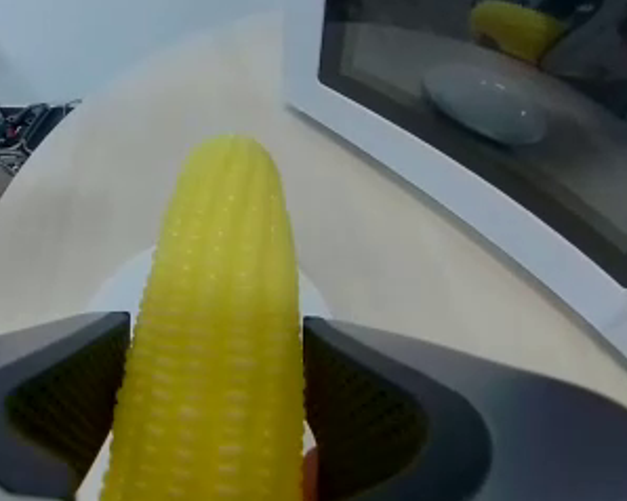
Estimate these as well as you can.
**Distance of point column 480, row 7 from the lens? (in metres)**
0.137 metres

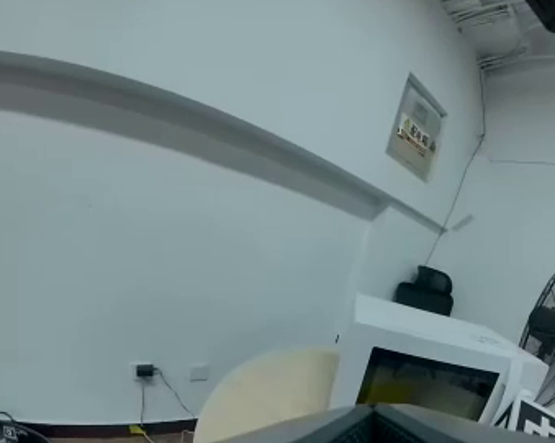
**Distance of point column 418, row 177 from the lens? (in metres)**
1.396 metres

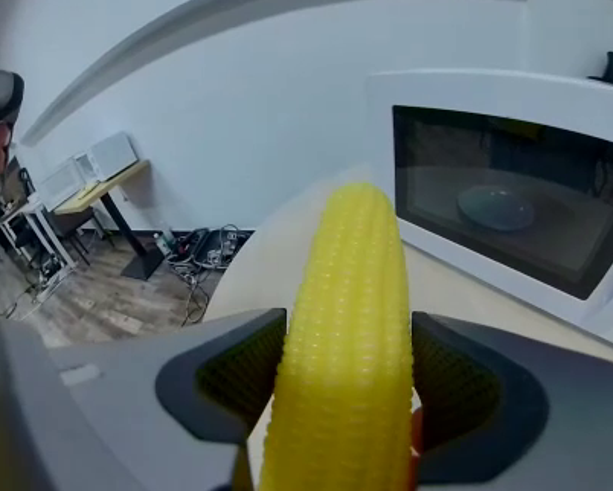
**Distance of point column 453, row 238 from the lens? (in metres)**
0.258 metres

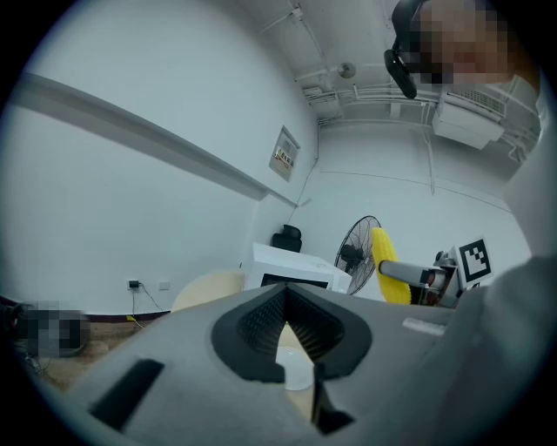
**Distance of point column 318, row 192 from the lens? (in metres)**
1.929 metres

